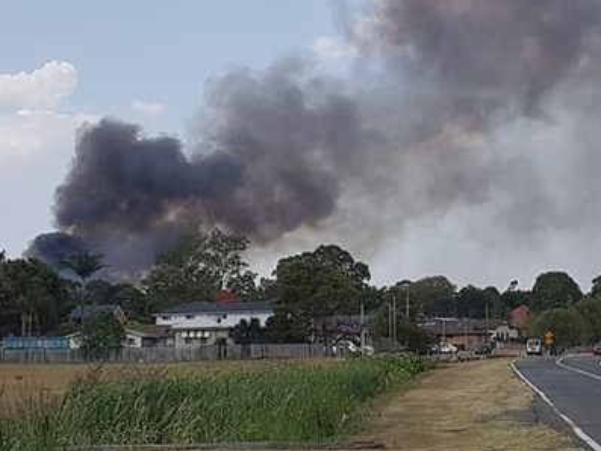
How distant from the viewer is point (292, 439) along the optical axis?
932 inches

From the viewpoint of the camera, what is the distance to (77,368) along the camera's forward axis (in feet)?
245

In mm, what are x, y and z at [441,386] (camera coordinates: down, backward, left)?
(7300, -57592, -6372)

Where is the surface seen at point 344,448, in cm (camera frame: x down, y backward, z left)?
(385, -2200, -76)

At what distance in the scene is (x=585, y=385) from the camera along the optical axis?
49.8 m

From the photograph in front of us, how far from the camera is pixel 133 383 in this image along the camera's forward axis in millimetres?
26054

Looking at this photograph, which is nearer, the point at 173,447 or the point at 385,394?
the point at 173,447

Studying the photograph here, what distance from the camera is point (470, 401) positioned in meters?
42.1

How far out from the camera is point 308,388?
2981 centimetres

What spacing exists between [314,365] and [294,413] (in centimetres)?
2063

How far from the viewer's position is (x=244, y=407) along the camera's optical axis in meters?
25.2

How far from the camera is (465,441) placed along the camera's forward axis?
24.7 metres

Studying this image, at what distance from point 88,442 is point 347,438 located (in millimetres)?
9733

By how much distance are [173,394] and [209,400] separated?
37.2 inches

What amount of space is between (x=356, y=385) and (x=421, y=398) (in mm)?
7161

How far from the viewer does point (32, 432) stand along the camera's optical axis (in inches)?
413

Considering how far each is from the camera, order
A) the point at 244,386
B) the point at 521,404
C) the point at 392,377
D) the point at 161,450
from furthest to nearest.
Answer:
the point at 392,377 > the point at 521,404 > the point at 244,386 > the point at 161,450

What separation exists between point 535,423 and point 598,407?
5.41 meters

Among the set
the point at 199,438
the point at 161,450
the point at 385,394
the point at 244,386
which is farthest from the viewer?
the point at 385,394

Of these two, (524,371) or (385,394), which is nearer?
(385,394)

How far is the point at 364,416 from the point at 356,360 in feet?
75.0

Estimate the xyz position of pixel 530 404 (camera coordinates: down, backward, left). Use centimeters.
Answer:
(518, -3666, -664)

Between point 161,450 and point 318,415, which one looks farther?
point 318,415
